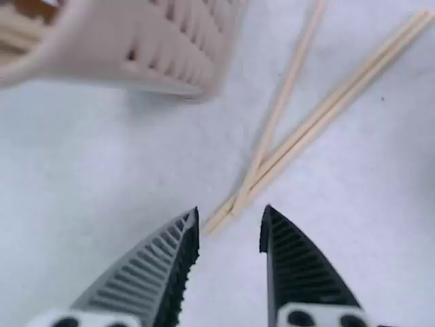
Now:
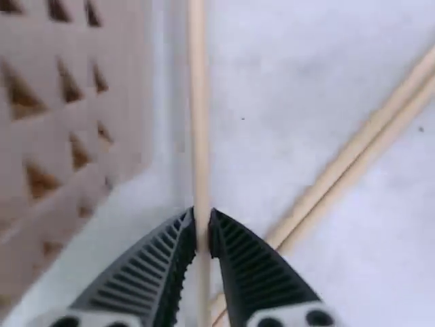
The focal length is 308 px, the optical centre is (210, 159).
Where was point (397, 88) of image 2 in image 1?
[368, 66]
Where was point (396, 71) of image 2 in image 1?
[368, 55]
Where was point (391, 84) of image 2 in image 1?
[365, 62]
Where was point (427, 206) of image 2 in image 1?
[382, 149]
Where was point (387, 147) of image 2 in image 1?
[359, 102]
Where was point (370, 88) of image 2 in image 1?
[351, 63]
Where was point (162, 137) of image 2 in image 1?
[224, 73]
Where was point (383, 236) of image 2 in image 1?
[352, 167]
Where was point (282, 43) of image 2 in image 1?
[304, 27]
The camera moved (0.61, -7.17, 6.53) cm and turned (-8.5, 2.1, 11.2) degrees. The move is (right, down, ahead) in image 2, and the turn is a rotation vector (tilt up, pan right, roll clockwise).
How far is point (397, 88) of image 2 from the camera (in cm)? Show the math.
Same point in image 1: (368, 66)
Lens distortion: small
With the camera's turn undone = (368, 66) rotated by (8.5, -2.1, -11.2) degrees = (337, -14)
Parallax in y = -14 - 88 = -102 px
Pixels from centre = -14 - 159 = -173 px
Depth = (focal length * move down - pixels from centre * move ahead) / parallax = (308 * (-7.17) - (-173) * 6.53) / (-102) = (-2208.36 - (-1129.69)) / (-102) = -1078.67 / (-102) = 10.6 cm
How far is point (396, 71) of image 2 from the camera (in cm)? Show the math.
Same point in image 1: (368, 55)
Lens distortion: small
With the camera's turn undone = (368, 55) rotated by (8.5, -2.1, -11.2) degrees = (336, -27)
Parallax in y = -27 - 71 = -98 px
Pixels from centre = -27 - 159 = -186 px
Depth = (focal length * move down - pixels from centre * move ahead) / parallax = (308 * (-7.17) - (-186) * 6.53) / (-98) = (-2208.36 - (-1214.58)) / (-98) = -993.78 / (-98) = 10.1 cm
